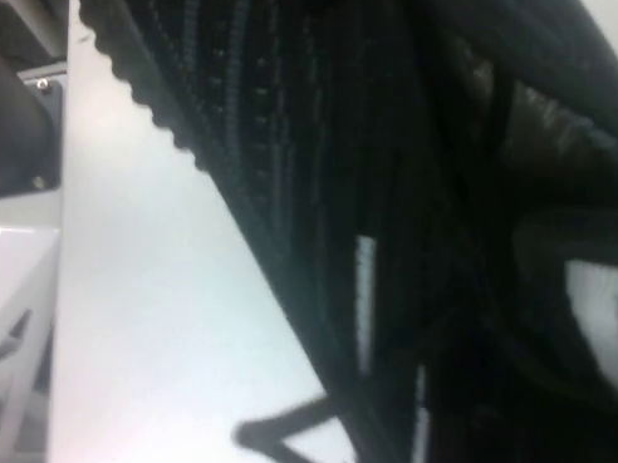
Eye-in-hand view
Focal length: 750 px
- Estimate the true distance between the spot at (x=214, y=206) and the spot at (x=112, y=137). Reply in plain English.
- It comes to 9 centimeters.
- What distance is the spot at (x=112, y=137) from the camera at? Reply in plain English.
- 50 centimeters from the camera.
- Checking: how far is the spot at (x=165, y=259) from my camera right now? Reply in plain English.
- About 45 centimeters from the camera.
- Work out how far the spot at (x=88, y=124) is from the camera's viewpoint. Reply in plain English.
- 51 centimeters, roughly.
